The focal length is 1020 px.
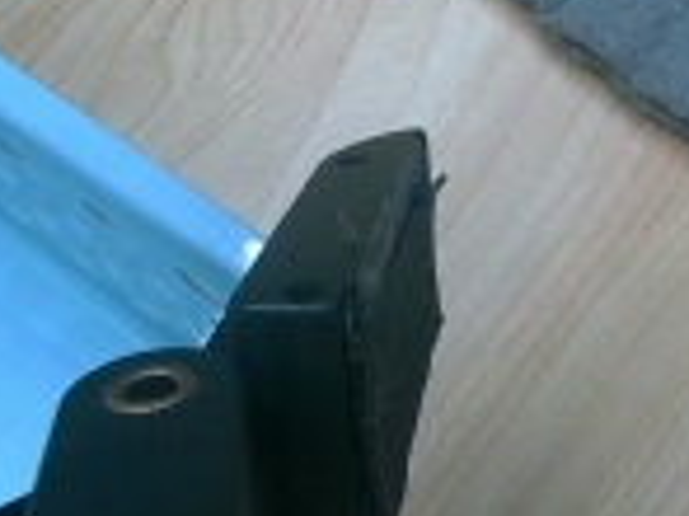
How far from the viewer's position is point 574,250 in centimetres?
19.6

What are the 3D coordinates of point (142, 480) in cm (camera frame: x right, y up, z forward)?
(-1.2, -1.4, 7.0)

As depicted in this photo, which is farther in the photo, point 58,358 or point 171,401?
point 58,358

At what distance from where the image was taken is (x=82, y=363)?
0.667 feet

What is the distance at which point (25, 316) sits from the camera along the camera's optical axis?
8.21 inches

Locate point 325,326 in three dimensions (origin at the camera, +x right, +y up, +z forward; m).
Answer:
(-0.001, -0.005, 0.079)

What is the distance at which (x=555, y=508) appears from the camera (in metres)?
0.178

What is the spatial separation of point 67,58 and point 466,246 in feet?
0.313

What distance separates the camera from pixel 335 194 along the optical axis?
98 millimetres

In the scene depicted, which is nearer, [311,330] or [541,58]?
[311,330]

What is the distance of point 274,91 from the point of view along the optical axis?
221 mm

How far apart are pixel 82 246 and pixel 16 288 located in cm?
4.6

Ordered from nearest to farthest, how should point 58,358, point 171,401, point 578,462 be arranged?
1. point 171,401
2. point 578,462
3. point 58,358

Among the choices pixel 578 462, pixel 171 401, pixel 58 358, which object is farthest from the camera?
pixel 58 358

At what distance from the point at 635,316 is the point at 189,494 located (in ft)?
0.447

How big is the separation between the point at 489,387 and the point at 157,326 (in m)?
0.060

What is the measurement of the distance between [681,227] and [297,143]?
0.262ft

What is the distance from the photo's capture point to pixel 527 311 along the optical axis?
0.632 ft

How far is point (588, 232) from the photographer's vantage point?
0.197m

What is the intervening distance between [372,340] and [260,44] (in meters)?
0.155

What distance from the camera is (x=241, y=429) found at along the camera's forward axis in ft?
0.244

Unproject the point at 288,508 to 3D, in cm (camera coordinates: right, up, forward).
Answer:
(-0.4, -2.0, 8.5)

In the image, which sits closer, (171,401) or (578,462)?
(171,401)
